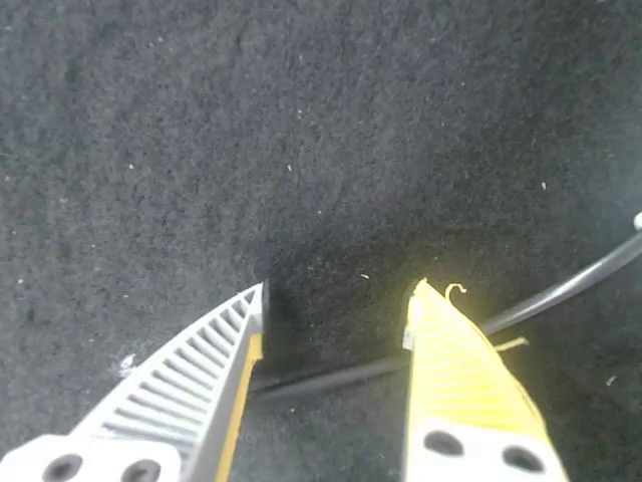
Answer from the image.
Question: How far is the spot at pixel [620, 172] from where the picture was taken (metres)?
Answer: 0.121 m

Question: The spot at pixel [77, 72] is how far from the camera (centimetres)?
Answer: 11.6 cm

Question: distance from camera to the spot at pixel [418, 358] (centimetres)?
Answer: 9.5 cm

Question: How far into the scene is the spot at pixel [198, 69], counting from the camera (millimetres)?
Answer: 116 mm

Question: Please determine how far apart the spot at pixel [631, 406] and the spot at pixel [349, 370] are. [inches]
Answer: 3.2 in

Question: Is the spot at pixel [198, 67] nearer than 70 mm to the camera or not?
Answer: no

